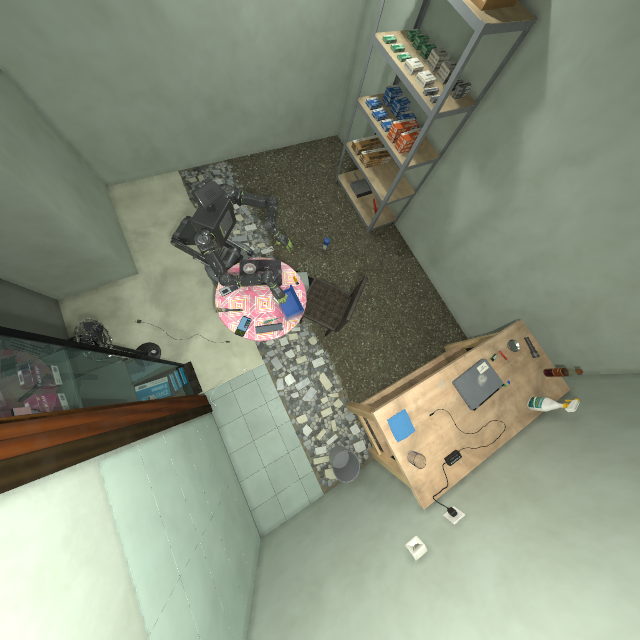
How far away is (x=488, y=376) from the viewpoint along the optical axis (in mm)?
1621

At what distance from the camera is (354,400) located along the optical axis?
2.327m

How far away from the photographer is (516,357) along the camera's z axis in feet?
5.725

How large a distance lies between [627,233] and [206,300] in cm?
322.6

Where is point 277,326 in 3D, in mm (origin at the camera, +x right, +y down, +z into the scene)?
(-333, 51, 1763)

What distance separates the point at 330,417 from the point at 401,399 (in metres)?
0.959

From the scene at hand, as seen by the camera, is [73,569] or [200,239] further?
[200,239]

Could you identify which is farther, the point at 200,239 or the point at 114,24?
the point at 114,24

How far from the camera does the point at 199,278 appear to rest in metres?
2.420

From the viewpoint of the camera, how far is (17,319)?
1.699 meters

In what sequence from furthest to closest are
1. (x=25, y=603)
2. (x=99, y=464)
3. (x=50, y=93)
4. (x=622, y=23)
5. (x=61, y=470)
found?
1. (x=50, y=93)
2. (x=622, y=23)
3. (x=99, y=464)
4. (x=61, y=470)
5. (x=25, y=603)

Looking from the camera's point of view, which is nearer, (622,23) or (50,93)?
(622,23)

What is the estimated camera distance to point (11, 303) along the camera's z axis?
170.9cm

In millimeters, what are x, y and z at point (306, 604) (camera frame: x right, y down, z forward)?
(-70, 1473, 1165)

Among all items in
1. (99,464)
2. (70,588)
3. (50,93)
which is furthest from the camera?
(50,93)

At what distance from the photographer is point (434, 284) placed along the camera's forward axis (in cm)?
284.8

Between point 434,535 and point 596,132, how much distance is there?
8.001ft

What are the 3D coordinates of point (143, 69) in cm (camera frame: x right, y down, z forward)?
(-148.6, -210.9, 189.6)

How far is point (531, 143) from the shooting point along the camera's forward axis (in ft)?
5.129

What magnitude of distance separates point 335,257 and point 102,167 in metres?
2.639

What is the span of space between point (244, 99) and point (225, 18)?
568 mm

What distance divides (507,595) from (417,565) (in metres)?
0.374

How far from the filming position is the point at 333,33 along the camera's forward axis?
226.2 centimetres
